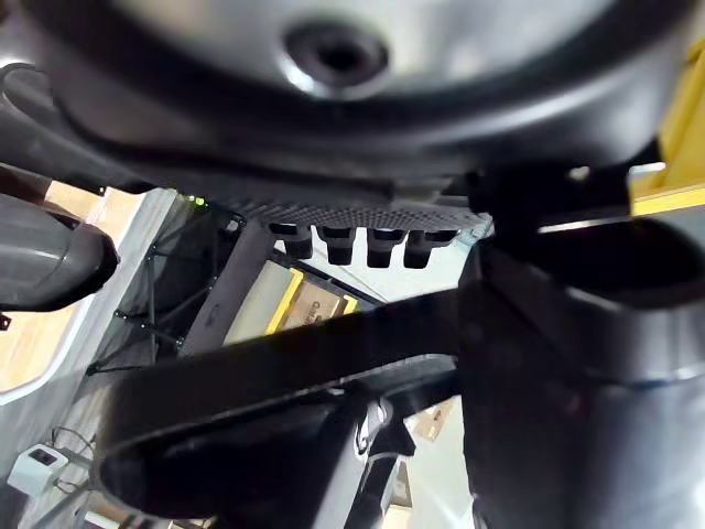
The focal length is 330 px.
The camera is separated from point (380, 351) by 10 cm.
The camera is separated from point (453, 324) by 11 cm.
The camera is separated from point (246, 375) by 9 cm.
